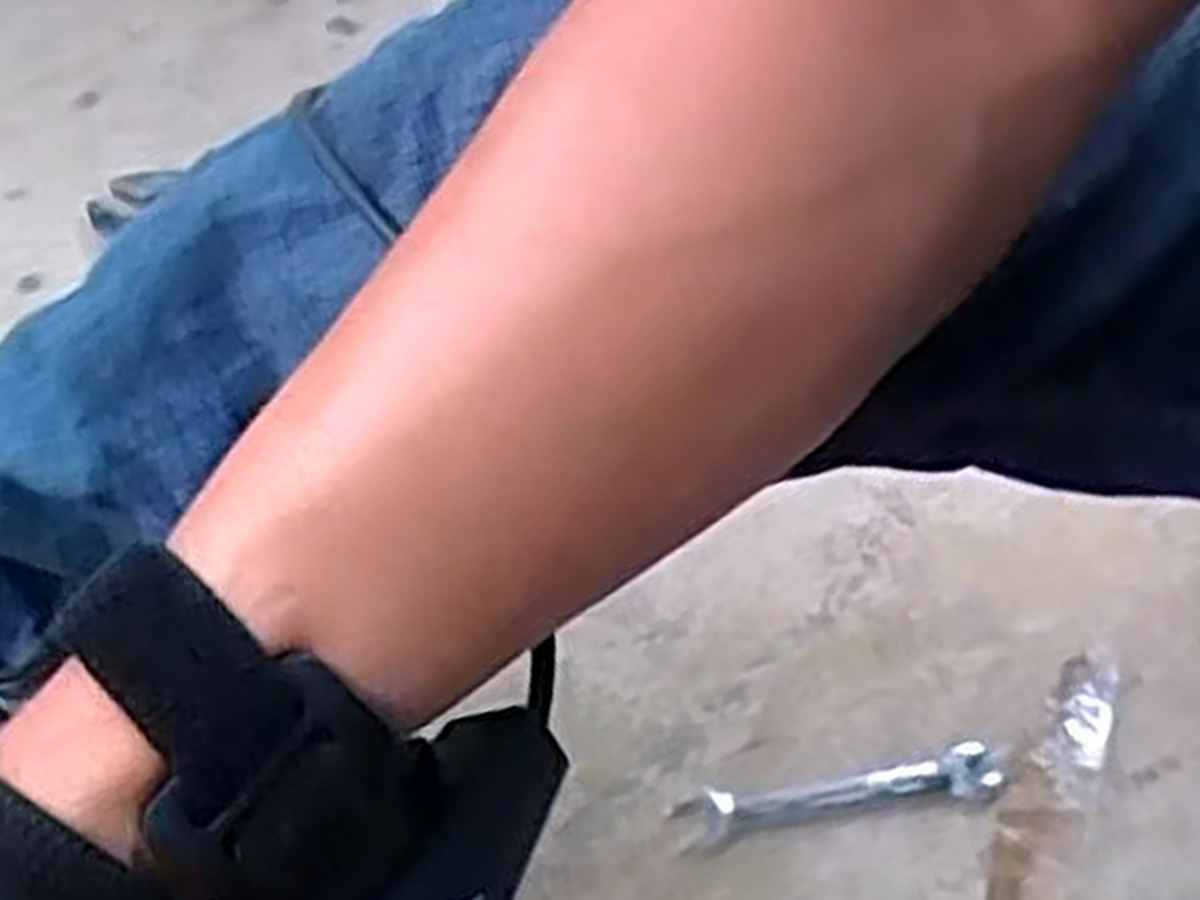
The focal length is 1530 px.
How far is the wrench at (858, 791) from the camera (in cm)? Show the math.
Opposite edges: (679, 821), (1002, 765)
Actual size across the view ≈ 13.4 cm
Size in pixels = √((1002 − 679)² + (821 − 765)²) = 328 px
Depth = focal length × actual size ÷ size in pixels = 1530 × 13.4 ÷ 328 = 62.5 cm
